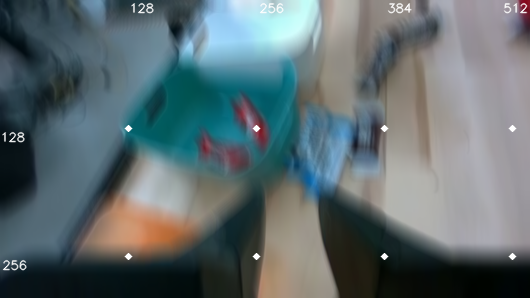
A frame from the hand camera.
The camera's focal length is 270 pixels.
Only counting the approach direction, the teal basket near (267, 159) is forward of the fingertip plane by 15.0 centimeters.
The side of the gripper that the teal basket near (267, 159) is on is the left.
